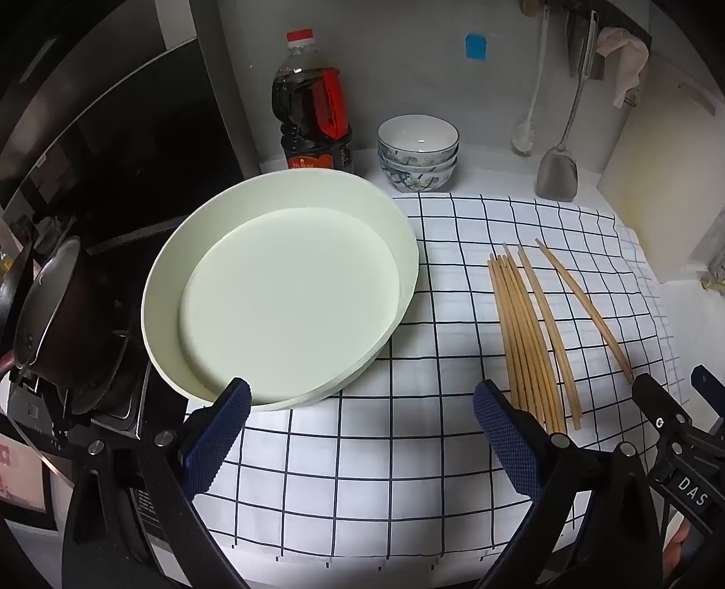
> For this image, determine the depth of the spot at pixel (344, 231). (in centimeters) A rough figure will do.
33 cm
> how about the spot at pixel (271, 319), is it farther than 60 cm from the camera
nope
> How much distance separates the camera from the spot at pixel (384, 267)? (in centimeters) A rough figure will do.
30 cm
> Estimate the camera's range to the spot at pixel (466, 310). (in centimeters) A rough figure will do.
29 cm
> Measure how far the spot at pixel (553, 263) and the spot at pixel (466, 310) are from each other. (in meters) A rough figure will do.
0.16 m
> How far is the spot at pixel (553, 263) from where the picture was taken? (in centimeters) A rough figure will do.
31 cm
